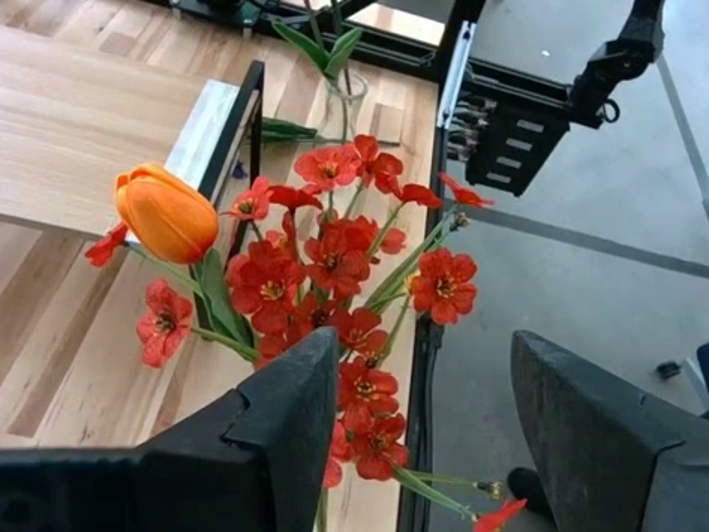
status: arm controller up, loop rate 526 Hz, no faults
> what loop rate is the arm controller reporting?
The arm controller is reporting a loop rate of 526 Hz.
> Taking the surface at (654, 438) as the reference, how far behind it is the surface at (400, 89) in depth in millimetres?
Around 706 mm
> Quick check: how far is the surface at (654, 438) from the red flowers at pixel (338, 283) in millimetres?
Around 191 mm
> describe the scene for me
A bunch of red flowers and one orange tulip stand in front of the gripper's two dark jaws, over a wood-strip surface. Behind them are a clear glass vase with a green-leaved stem and a black metal frame. Grey floor is visible on the right.
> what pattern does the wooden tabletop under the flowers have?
light and dark wood strips
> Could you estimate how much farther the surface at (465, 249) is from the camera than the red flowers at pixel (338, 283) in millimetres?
Around 1414 mm
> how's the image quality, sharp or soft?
It's a bit soft overall, but the main objects are still easy to make out.
